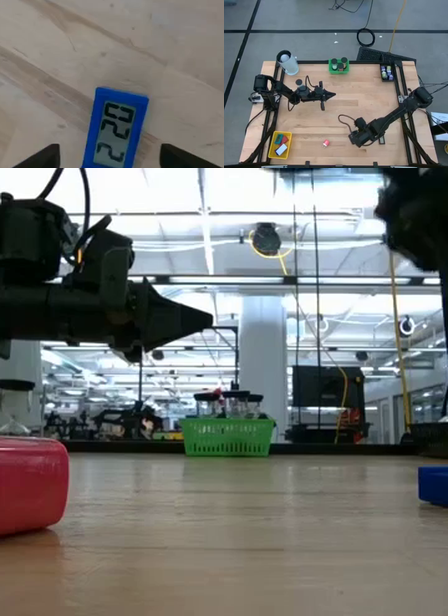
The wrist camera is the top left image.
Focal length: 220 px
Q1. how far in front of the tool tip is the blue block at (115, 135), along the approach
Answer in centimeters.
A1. 3.6cm

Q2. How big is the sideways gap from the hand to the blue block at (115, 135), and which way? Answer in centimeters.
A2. 0.7cm right

